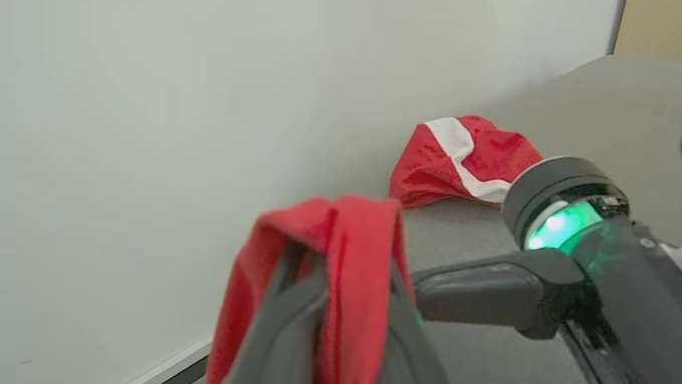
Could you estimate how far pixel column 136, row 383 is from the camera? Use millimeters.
about 729mm
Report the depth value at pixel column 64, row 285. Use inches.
about 23.6in
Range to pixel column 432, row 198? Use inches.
about 23.8in
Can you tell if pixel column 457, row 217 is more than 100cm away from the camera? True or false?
false
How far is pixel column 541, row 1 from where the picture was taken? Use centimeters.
about 120.4cm
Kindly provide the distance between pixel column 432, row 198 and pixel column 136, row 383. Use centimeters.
about 52.0cm
